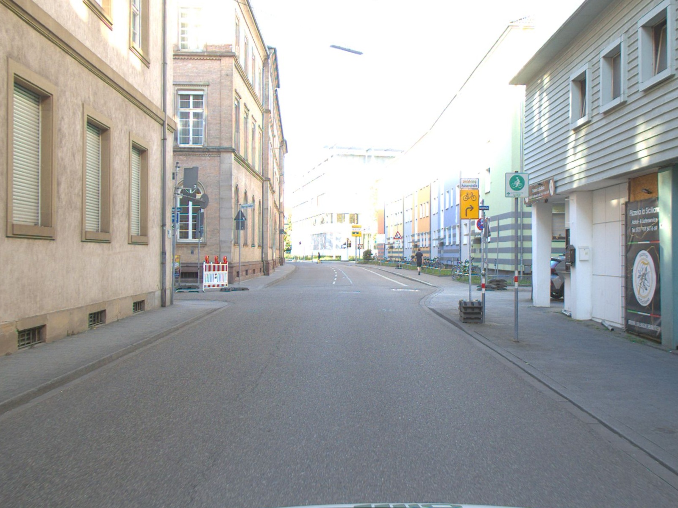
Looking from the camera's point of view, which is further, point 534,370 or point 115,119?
point 115,119

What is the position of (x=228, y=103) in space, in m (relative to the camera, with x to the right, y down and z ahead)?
(-5.11, -6.64, 31.83)

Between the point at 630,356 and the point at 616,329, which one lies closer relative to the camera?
the point at 630,356

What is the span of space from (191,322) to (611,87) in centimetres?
1034

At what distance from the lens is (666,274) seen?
11.7 m

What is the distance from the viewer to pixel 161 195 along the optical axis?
60.5ft

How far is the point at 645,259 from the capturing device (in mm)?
12737

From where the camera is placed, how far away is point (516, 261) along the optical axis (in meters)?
33.7

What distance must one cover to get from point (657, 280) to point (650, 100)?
311 cm

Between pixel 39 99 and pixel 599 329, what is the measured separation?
11.5 m

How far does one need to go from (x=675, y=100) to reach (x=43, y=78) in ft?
33.0

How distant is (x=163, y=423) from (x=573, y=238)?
40.0ft

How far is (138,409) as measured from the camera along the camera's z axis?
304 inches

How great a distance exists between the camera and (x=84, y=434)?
21.9ft

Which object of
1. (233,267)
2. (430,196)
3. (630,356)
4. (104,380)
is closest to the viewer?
(104,380)

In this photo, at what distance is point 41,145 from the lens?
1123 cm

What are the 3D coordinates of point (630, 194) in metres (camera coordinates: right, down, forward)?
(6.06, -1.17, 13.94)

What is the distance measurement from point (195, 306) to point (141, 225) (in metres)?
4.50

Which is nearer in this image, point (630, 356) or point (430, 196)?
point (630, 356)

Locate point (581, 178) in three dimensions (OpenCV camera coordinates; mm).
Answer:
(5499, -1625, 15258)

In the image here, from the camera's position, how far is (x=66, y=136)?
1182cm

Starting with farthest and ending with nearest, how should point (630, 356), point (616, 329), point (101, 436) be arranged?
point (616, 329) > point (630, 356) > point (101, 436)

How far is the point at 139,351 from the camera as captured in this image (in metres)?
11.7
